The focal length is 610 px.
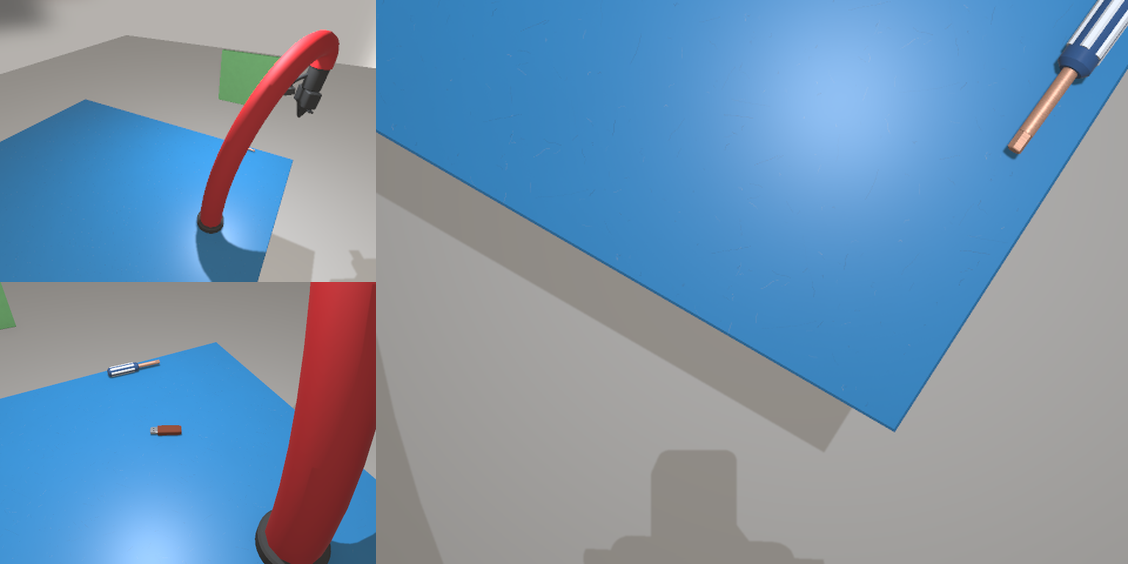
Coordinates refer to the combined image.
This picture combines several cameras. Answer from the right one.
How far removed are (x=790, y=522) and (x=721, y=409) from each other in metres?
0.257

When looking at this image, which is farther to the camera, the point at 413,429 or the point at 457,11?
the point at 413,429

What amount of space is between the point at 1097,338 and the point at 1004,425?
0.223 meters

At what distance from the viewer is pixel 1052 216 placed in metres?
1.061

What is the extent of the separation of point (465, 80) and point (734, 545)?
3.452 feet

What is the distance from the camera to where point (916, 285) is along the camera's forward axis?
0.340 metres

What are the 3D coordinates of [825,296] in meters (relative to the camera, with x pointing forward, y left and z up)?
(0.345, -0.042, -0.008)

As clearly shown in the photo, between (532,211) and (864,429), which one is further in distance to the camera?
(864,429)

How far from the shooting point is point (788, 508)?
1162 millimetres

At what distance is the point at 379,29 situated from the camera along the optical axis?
1.136ft

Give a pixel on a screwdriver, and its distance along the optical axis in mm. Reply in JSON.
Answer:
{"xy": [1078, 62], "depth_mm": 303}

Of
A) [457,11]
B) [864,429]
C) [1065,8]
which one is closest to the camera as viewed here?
[1065,8]

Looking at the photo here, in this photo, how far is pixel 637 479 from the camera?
1.179 meters

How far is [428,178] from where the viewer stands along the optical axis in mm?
1140

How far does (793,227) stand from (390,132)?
0.791 feet

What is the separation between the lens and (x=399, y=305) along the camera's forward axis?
3.852 ft

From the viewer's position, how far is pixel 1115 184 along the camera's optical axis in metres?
1.047

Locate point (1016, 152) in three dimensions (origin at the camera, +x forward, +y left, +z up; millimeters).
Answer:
(317, -139, 68)
